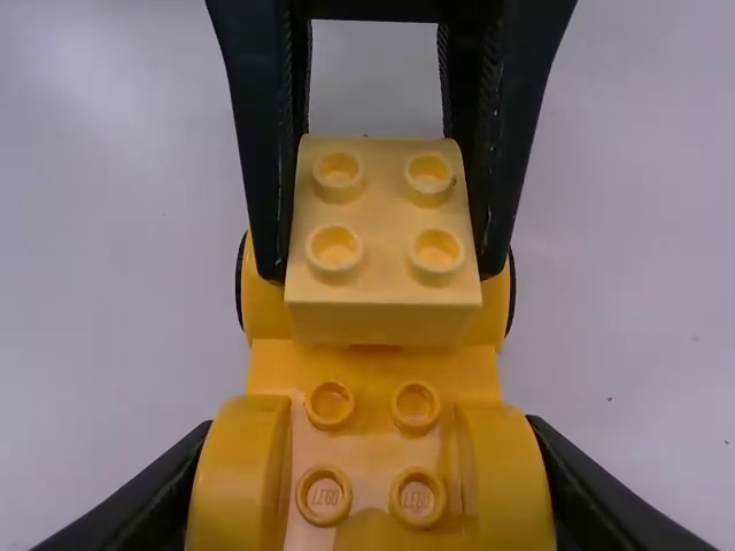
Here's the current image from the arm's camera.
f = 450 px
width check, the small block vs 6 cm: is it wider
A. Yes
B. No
B. No
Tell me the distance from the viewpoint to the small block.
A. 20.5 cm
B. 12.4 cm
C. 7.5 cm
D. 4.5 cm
C. 7.5 cm
